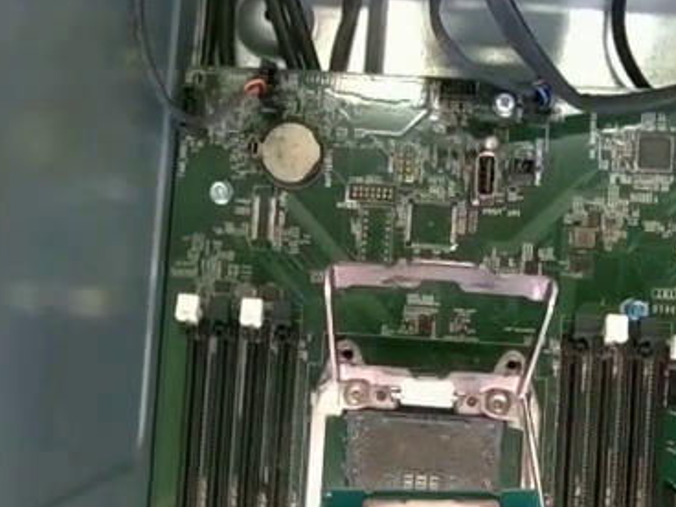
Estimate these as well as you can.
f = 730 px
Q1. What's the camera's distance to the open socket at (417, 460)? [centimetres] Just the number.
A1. 23.5

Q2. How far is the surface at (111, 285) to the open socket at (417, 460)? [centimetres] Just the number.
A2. 11.1

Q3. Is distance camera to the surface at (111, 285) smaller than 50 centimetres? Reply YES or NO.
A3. YES

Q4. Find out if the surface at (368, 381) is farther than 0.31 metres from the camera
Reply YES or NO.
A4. NO

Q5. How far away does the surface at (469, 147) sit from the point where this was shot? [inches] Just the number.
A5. 9.8

